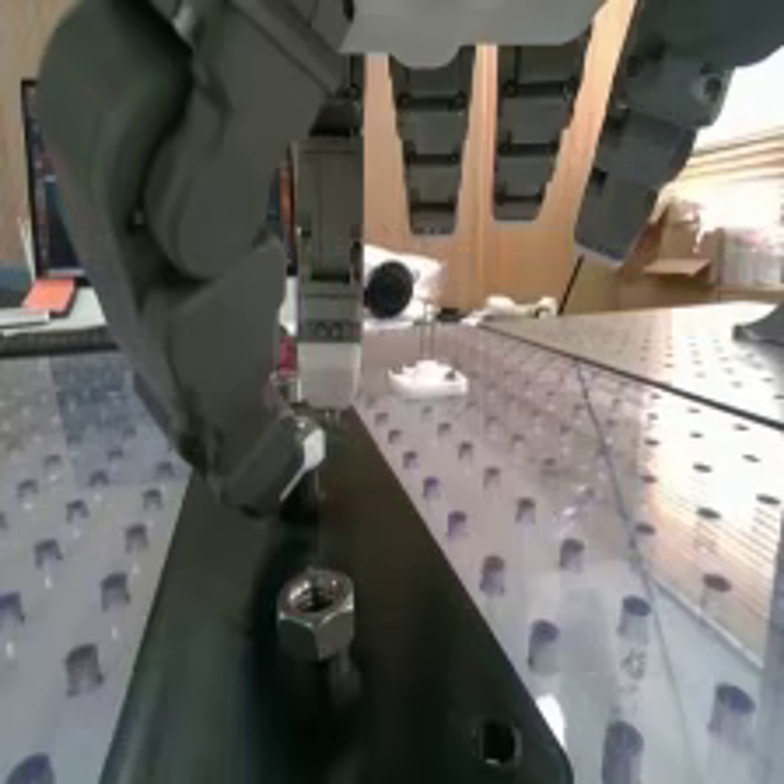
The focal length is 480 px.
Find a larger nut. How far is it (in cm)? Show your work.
Location: (313, 614)
Edge pixels: (278, 616), (351, 616)
Size in pixels = 351 − 278 = 73 px
True size ≈ 1.2 cm
Depth = focal length × true size ÷ size in pixels = 480 × 1.2 ÷ 73 = 7.9 cm
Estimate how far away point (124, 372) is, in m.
0.365
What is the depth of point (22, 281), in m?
2.218
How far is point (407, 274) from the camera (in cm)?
111.4
